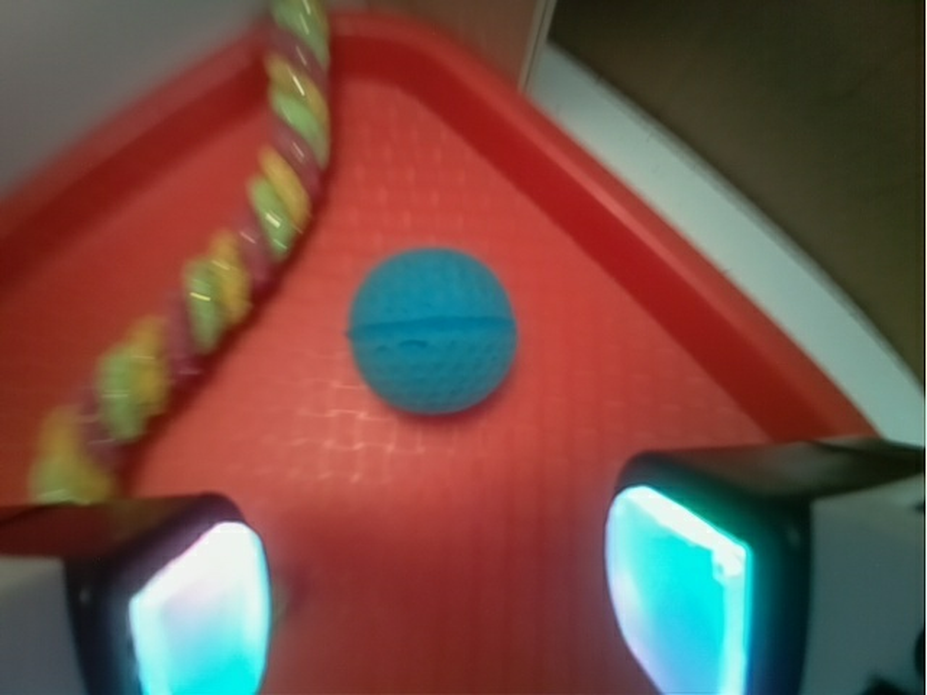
<question>would the blue ball be more than 2 cm across
Answer yes or no.</question>
<answer>Yes.</answer>
<question>Estimate the distance between the camera and the blue ball.</question>
<answer>Approximately 10.0 cm.</answer>
